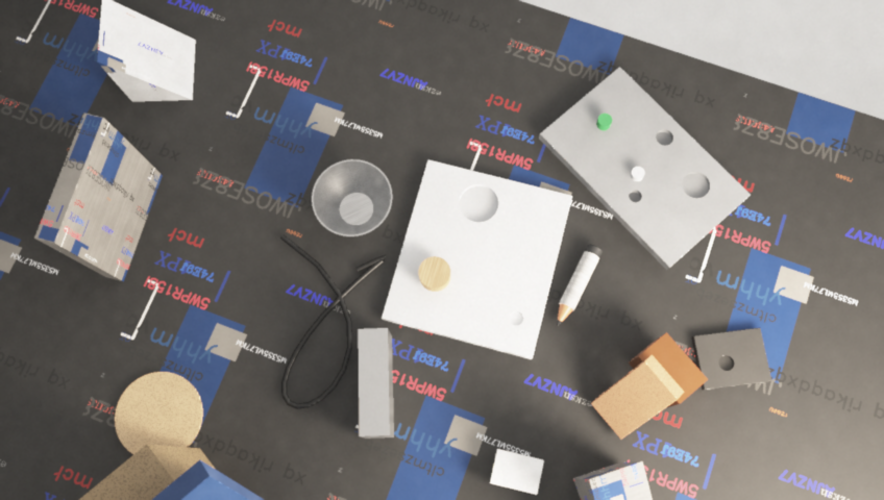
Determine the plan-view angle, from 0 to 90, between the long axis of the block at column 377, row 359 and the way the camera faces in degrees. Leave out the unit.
2

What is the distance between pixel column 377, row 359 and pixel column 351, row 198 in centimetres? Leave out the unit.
19

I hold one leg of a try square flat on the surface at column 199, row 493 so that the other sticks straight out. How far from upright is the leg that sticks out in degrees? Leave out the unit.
67

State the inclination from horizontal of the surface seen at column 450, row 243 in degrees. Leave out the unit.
0

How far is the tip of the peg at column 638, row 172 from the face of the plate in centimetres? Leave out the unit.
1

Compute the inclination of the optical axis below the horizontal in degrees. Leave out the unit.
75

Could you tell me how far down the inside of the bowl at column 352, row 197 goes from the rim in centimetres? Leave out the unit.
4

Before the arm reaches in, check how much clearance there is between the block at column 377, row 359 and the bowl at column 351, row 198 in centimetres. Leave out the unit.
10

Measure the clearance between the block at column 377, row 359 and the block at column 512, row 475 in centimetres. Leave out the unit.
10

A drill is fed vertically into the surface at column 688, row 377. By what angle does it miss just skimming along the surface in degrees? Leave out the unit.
90

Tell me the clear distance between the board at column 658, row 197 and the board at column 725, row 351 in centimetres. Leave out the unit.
7

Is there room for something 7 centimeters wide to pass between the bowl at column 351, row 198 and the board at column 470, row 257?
No.

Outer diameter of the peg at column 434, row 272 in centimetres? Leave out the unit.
3

